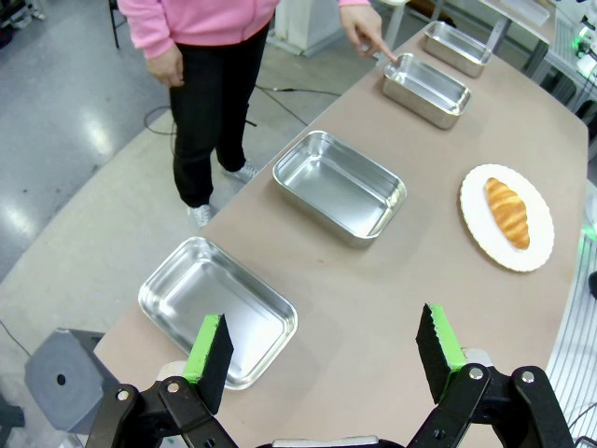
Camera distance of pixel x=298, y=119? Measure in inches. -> about 71.7 inches
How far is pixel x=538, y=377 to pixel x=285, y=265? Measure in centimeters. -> about 41.7 centimeters
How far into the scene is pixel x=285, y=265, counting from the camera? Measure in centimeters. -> about 48.6 centimeters
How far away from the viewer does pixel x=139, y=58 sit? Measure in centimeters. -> about 203.3 centimeters
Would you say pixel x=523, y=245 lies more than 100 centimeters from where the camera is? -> no
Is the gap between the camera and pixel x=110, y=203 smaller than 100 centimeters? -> no
